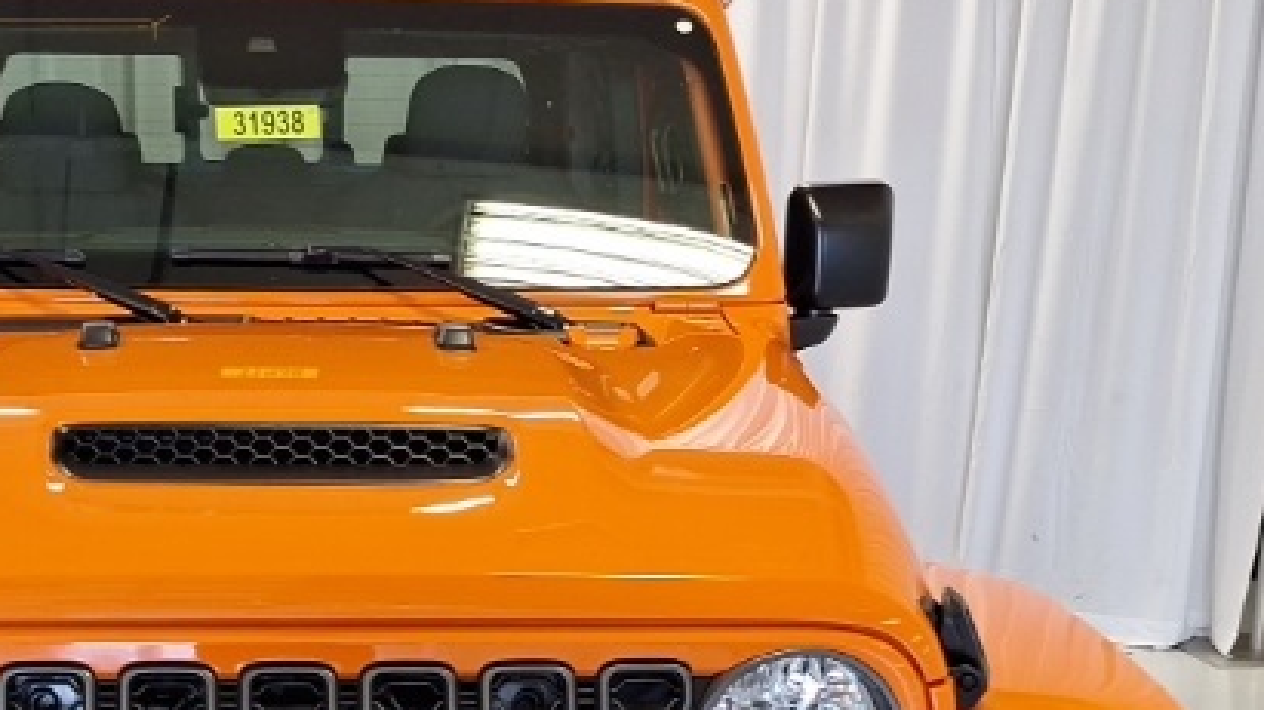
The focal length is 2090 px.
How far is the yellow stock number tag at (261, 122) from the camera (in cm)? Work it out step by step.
Opposite edges: (212, 125), (324, 125)
Real span ≈ 17.1 cm
Apparent span = 324 - 212 = 112 px
Depth = focal length × real span / apparent span = 2090 × 17.1 / 112 = 319.1 cm
